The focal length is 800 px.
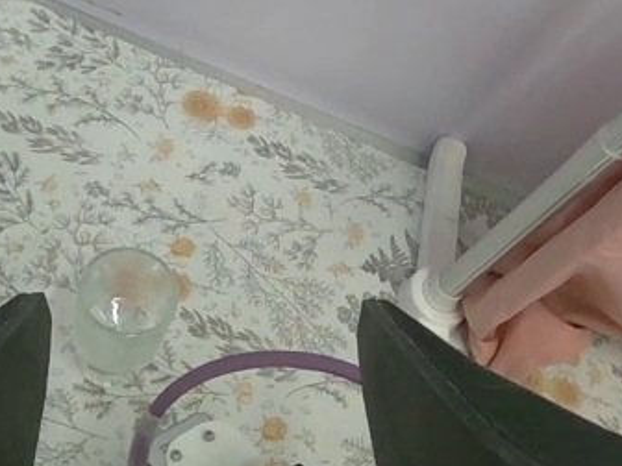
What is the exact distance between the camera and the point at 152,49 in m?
0.792

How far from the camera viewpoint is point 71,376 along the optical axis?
0.598 metres

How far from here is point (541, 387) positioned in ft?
2.396

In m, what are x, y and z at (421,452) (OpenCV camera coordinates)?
(0.014, 0.029, 0.110)

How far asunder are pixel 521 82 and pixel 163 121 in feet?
1.087

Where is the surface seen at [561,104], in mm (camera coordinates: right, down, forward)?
(226, -118, 754)

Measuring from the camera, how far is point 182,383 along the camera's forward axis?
611 mm

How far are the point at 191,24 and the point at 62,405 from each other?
39.6 centimetres

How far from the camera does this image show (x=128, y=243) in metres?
0.672

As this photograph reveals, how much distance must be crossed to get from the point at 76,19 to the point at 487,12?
1.306 feet

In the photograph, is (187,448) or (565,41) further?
(565,41)

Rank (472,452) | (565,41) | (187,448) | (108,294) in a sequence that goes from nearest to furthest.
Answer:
(472,452) < (187,448) < (108,294) < (565,41)

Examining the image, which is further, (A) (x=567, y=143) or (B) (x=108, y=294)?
(A) (x=567, y=143)

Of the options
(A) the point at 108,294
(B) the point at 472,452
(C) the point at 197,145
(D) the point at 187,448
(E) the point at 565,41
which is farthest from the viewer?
(C) the point at 197,145

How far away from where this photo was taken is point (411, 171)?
2.679ft

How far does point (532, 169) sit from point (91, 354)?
0.478 meters

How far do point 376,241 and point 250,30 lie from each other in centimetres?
23.7

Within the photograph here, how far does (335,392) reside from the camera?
0.663 metres

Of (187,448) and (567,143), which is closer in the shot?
(187,448)

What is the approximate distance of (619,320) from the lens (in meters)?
0.691

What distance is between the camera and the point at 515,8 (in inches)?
26.86

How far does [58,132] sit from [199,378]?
0.265m

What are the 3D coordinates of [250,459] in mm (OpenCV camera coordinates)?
(-30, 108, 381)
